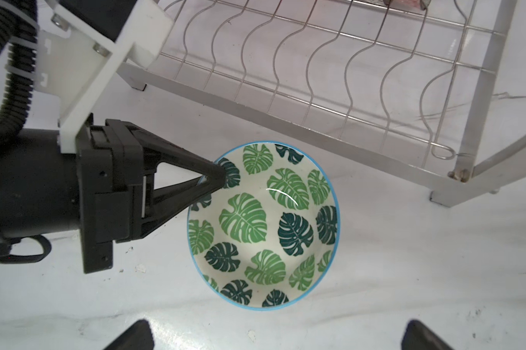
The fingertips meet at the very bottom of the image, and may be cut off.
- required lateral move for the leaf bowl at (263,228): left
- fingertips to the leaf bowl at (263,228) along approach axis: 13.9 centimetres
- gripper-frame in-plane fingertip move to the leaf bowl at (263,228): left: 1.4 centimetres, then down: 4.9 centimetres
